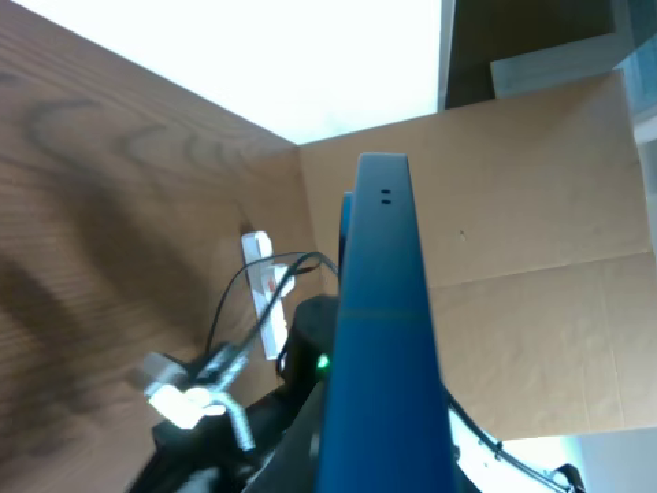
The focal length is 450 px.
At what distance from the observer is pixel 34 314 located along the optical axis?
13.72 inches

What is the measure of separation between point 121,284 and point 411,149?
30.69 inches

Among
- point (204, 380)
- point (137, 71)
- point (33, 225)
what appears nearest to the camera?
point (204, 380)

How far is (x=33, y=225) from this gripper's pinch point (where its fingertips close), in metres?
0.36

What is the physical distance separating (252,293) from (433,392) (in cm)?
67.4

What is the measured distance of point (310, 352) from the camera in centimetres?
30.5

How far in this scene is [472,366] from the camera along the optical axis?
106.0 centimetres

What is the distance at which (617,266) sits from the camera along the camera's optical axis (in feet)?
3.16

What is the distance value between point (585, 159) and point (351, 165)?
54.4 centimetres

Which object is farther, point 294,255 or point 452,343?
point 452,343

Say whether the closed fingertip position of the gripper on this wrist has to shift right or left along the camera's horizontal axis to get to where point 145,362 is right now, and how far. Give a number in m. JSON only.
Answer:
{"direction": "left", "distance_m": 0.120}

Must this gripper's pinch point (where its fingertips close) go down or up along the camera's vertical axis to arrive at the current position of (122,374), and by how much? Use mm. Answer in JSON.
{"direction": "down", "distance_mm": 84}

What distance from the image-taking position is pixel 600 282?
3.204 ft

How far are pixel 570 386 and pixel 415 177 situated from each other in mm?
623

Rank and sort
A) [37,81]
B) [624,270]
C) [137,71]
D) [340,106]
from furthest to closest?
[624,270]
[340,106]
[137,71]
[37,81]

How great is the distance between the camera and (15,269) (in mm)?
340

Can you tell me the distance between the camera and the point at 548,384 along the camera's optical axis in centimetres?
102.2

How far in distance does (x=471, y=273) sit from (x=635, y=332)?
39.9 centimetres

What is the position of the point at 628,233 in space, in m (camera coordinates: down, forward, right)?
(-0.030, 0.951, 0.683)

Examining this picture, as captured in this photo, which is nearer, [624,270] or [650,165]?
[624,270]

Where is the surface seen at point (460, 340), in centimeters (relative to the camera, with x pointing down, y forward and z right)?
(22.9, 106.4, 32.4)

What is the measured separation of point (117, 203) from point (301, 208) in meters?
0.65

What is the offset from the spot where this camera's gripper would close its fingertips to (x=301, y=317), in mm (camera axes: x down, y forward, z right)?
(17, 230, -26)

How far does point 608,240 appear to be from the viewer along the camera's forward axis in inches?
37.93

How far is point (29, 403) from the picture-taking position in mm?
330

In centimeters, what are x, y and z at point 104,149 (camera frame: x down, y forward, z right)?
(-9.5, 45.7, -22.0)

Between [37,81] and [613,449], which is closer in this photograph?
[37,81]
